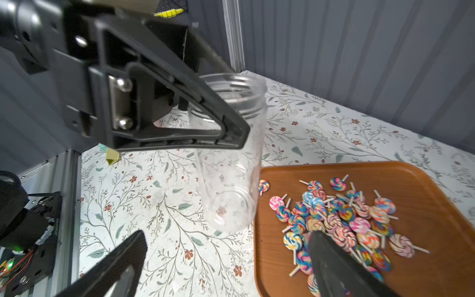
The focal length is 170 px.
Gripper needs to face the brown tray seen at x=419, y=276. What's the shift across and up/down (cm)? Positive means right and up.
Answer: (+24.4, -14.9)
How far forward must the end effector still travel before its fingertips draw even with the brown tray (cm)?
Answer: 6.2
